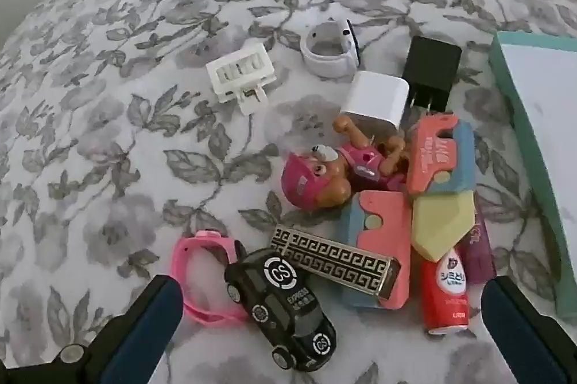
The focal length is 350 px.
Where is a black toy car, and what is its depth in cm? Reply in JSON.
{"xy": [283, 309], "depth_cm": 16.6}
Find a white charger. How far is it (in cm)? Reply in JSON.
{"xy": [375, 100], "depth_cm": 23.8}
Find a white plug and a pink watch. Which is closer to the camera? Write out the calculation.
White plug: pixel (243, 71), depth ≈ 26.7 cm
Pink watch: pixel (206, 277), depth ≈ 21.0 cm
Comparison: 21.0 < 26.7
Closer: pink watch
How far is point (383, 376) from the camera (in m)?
0.174
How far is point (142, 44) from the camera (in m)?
0.346
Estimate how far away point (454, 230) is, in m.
0.177
